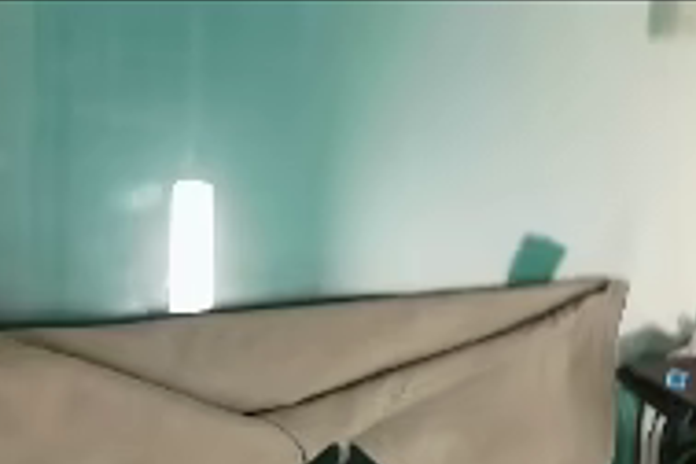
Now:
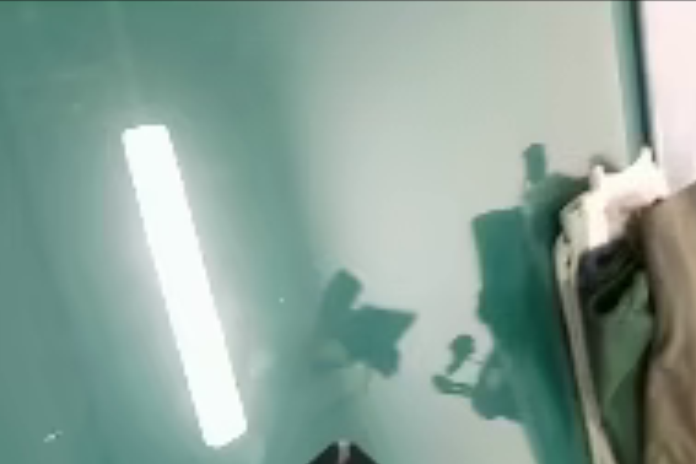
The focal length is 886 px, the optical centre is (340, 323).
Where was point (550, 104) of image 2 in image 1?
[679, 256]
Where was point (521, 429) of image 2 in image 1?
out of view
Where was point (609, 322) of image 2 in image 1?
out of view
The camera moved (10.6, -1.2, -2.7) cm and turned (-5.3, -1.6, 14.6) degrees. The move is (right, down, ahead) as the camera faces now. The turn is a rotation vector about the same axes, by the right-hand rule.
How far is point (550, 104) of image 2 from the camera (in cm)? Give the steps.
In image 1: (679, 256)
Lens distortion: small
Corrected for the turn = (679, 256) rotated by (5.3, 1.6, -14.6) degrees = (674, 83)
Disparity in x = 674 - 550 = 124 px
Pixels from centre = 674 - 340 = 334 px
Depth = (focal length * move right - pixels from centre * move ahead) / disparity = (886 * 10.6 - 334 * (-2.7)) / 124 = (9391.6 - (-901.8)) / 124 = 10293.4 / 124 = 83.0 cm
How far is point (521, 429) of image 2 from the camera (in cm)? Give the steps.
In image 1: out of view, so can't triangulate
Estimated depth: about 78.6 cm
